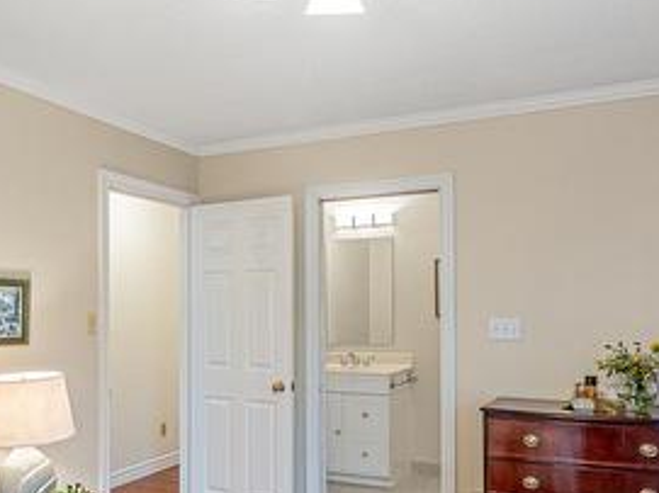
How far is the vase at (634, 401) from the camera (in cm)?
284.2
